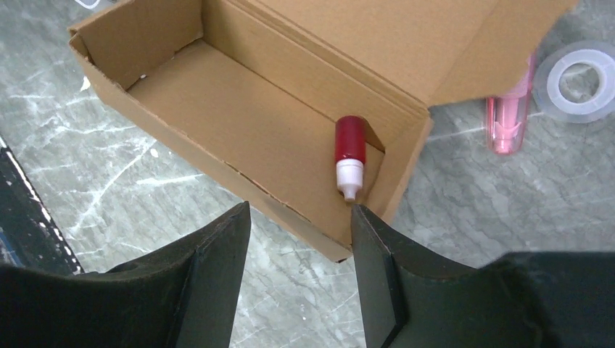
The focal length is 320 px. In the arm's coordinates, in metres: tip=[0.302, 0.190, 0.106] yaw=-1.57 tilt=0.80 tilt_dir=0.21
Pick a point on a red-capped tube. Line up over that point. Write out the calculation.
Red-capped tube: at (351, 123)
Spot straight below the gripper: (323, 192)
Error right in the image ≈ 0.016 m
Error up in the image ≈ 0.045 m
Image right, in the arm's axes = (cos(yaw), sin(yaw)) = (cos(-1.57), sin(-1.57)) = (0.001, -1.000)
Image up, in the arm's axes = (-sin(yaw), cos(yaw)) = (1.000, 0.001)
Move = error right × image right + error up × image up = 0.016 × (0.001, -1.000) + 0.045 × (1.000, 0.001) = (0.045, -0.016) m
Goal = tip + move = (0.302, 0.190) + (0.045, -0.016) = (0.347, 0.174) m
Distance to move = √(0.045² + (-0.016)²) = 0.048 m
Lined up already (within 0.02 m)? 0.048 ≥ 0.02, so no
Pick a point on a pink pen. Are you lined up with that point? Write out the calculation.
Pink pen: at (507, 106)
Spot straight below the gripper: (323, 192)
Error right in the image ≈ 0.115 m
Error up in the image ≈ 0.056 m
Image right, in the arm's axes = (cos(yaw), sin(yaw)) = (cos(-1.57), sin(-1.57)) = (0.001, -1.000)
Image up, in the arm's axes = (-sin(yaw), cos(yaw)) = (1.000, 0.001)
Move = error right × image right + error up × image up = 0.115 × (0.001, -1.000) + 0.056 × (1.000, 0.001) = (0.056, -0.115) m
Goal = tip + move = (0.302, 0.190) + (0.056, -0.115) = (0.358, 0.075) m
Distance to move = √(0.056² + (-0.115)²) = 0.128 m
Lined up (within 0.02 m)? 0.128 ≥ 0.02, so no
